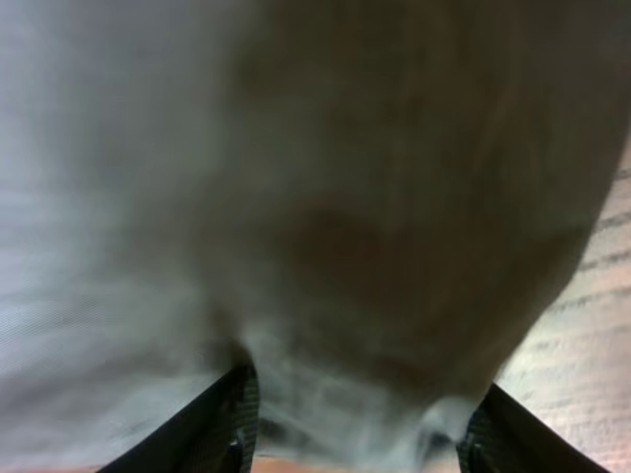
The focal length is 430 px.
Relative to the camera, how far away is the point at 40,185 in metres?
0.091

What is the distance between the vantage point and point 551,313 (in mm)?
88

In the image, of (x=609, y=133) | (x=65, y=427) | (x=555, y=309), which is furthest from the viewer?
(x=65, y=427)

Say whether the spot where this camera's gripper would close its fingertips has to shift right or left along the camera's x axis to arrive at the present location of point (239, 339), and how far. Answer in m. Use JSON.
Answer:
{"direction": "left", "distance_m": 0.026}

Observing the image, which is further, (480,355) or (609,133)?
(480,355)

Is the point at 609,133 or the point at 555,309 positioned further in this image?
the point at 555,309

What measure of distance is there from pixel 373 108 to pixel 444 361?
61 mm

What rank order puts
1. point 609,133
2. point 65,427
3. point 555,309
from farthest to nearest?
point 65,427 → point 555,309 → point 609,133

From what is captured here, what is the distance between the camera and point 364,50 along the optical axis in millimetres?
69

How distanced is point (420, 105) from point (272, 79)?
0.084ft

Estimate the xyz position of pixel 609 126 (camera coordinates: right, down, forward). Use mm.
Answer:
(49, -18, 67)

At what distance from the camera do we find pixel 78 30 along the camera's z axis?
0.248 ft

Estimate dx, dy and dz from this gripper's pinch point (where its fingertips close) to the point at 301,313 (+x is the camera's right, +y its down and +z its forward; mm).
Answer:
(-11, -17, 1)

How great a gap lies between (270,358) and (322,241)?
0.033m

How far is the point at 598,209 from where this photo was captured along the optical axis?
0.243 ft

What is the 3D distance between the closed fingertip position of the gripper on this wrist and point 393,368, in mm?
11

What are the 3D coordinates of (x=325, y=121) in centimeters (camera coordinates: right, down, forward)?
(0.2, -2.0, 7.6)

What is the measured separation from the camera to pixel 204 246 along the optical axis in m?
0.092

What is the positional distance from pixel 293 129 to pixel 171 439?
0.175 ft

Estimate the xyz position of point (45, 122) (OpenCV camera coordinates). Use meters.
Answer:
(-0.051, -0.022, 0.085)

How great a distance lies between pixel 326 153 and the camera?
7.9 centimetres

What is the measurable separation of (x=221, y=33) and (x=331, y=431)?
93 mm

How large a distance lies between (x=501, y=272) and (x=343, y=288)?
0.109ft

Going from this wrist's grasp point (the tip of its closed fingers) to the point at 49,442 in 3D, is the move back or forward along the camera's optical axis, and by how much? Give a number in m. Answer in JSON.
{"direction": "forward", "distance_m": 0.026}

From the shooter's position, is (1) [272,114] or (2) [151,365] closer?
(1) [272,114]

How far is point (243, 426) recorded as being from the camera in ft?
0.287

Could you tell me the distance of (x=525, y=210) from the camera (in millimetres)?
78
